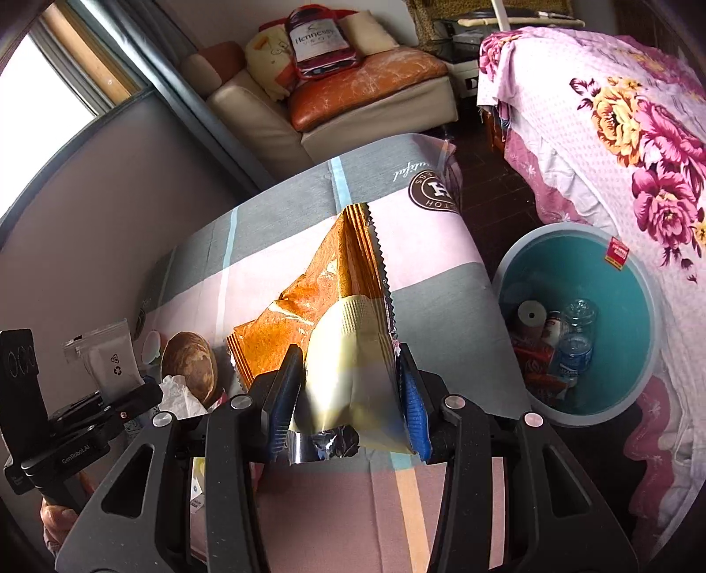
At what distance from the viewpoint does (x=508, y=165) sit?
850 millimetres

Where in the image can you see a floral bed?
[617, 132]

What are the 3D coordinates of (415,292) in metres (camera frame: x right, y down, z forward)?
(0.060, 0.008, 0.242)

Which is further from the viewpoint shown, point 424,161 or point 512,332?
point 512,332

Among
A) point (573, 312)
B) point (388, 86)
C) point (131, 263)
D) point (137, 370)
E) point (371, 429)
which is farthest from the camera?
point (388, 86)

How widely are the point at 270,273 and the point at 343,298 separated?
259 millimetres

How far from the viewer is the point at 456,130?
3.457 feet

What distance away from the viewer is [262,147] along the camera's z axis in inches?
35.11

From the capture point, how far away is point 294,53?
2.821 ft

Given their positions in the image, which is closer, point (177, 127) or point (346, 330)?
point (346, 330)

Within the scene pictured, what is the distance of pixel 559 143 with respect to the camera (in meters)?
0.33

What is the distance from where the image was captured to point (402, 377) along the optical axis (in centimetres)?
9.4

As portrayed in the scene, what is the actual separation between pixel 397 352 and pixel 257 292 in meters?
0.27

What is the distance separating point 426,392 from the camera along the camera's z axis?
0.255 feet

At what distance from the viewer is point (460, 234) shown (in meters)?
0.25

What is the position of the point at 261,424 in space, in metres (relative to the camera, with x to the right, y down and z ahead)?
(-0.025, 0.041, 0.068)

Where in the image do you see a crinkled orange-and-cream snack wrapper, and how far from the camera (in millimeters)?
[339,309], 96 millimeters

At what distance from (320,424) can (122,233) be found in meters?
0.73

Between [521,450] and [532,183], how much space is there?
0.69 metres
